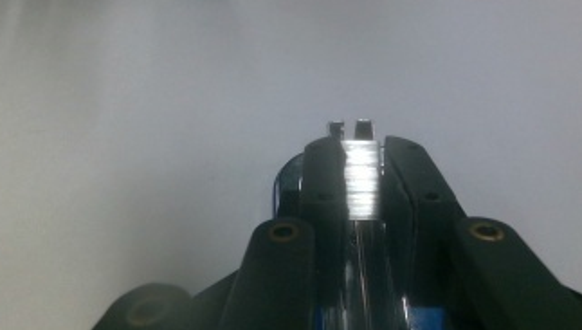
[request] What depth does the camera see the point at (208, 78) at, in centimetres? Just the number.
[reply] 19.2
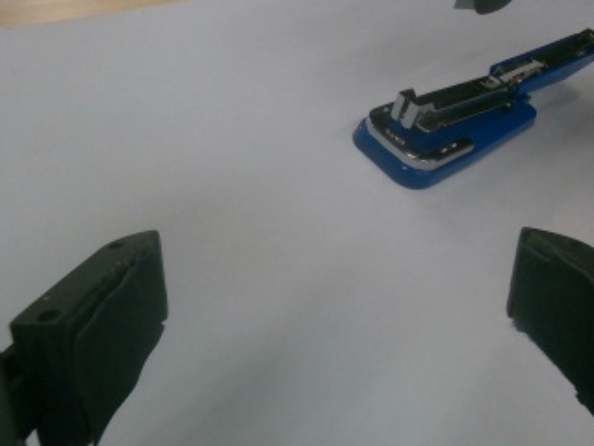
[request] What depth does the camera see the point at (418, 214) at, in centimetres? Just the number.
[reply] 21.2
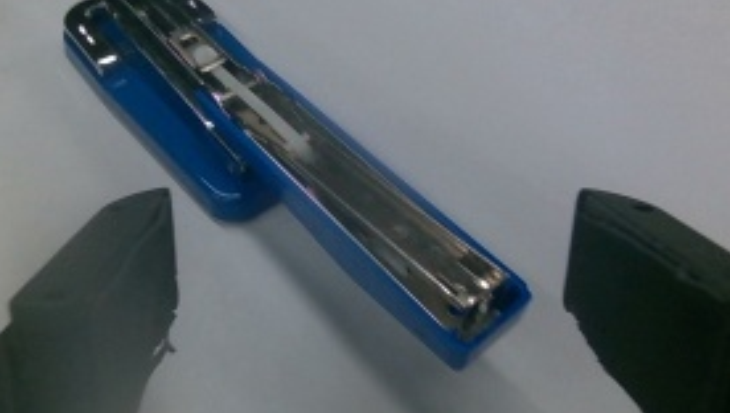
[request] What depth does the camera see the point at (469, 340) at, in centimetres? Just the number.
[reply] 12.7
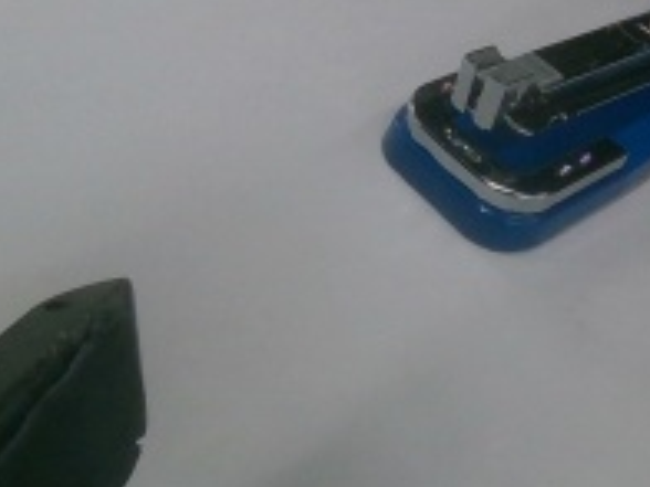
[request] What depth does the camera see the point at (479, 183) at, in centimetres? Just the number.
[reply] 18.8
